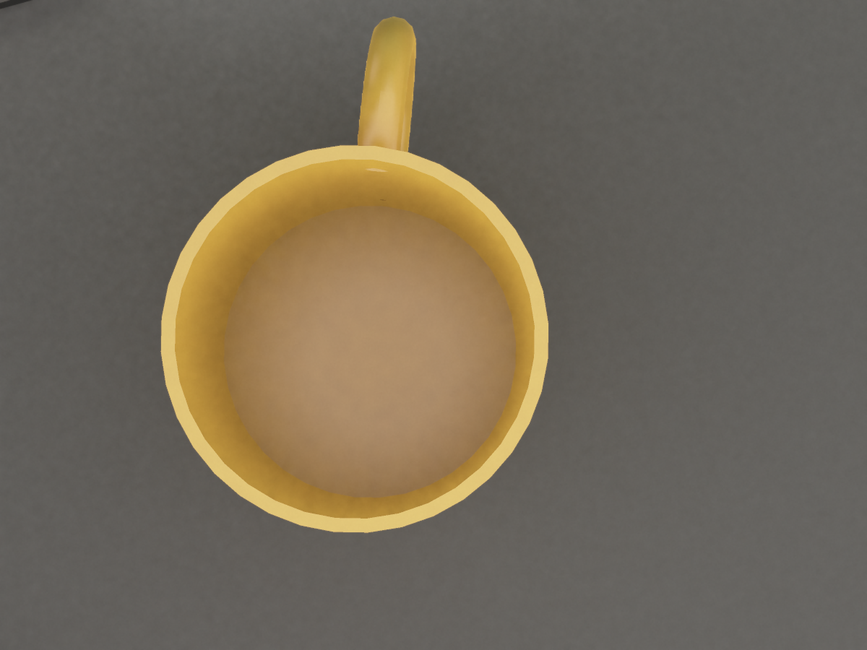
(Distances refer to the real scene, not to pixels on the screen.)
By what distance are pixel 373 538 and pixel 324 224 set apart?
0.277ft

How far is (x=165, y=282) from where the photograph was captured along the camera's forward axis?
502 millimetres

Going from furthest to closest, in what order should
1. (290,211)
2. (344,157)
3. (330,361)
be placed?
(330,361), (290,211), (344,157)

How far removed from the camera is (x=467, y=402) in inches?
19.56

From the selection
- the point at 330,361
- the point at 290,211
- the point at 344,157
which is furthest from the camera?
the point at 330,361

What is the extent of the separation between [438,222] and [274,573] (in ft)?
0.338

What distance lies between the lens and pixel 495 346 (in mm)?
497

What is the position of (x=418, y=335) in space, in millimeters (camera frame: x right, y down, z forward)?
(-4, 3, 498)

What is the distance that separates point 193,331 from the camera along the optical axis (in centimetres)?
43.3

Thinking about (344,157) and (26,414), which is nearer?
(344,157)

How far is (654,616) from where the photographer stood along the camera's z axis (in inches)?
19.62

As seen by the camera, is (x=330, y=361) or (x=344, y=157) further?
(x=330, y=361)

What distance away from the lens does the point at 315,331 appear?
49.8cm

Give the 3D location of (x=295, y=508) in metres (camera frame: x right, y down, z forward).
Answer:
(-0.030, 0.039, 0.402)

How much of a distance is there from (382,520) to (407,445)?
0.312ft

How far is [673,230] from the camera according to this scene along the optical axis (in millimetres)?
503

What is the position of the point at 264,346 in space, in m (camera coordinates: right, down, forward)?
(-0.045, 0.006, 0.497)

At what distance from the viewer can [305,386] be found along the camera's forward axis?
497 mm

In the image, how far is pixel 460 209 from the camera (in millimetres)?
435

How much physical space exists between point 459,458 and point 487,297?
43 mm

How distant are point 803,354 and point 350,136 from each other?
0.442ft

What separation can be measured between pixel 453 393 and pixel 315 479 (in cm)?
4.3
